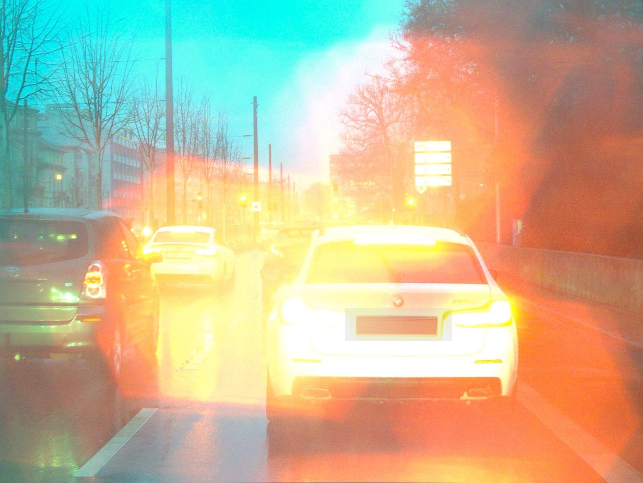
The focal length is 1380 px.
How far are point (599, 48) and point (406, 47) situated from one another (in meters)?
34.7

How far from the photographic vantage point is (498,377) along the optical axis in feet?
30.3

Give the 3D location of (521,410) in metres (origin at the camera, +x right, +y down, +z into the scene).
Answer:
(1.33, 1.12, 9.16)

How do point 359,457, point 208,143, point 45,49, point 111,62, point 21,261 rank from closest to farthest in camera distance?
point 359,457 → point 21,261 → point 45,49 → point 111,62 → point 208,143

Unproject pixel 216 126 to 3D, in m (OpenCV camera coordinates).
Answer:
(-5.01, -5.46, 65.83)

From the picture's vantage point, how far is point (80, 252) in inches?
465

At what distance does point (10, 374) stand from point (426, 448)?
4112 mm

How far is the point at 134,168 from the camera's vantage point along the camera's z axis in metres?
11.8

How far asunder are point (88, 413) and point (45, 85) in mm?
14948

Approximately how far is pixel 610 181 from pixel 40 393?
19590 mm

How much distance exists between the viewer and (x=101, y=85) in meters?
35.7

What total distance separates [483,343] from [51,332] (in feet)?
13.6

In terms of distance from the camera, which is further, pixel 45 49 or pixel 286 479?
pixel 45 49

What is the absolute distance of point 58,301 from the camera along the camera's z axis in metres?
11.7

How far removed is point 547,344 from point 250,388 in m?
2.01

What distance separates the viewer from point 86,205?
465 inches

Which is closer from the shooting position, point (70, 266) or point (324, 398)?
point (324, 398)

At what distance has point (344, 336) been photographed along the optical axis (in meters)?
9.23

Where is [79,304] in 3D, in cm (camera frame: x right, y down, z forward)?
(-206, 53, 1176)

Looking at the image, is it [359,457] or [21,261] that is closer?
[359,457]

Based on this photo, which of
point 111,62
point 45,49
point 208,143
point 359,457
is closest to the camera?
point 359,457

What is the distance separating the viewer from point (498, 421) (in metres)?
9.18

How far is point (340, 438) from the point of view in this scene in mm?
9082
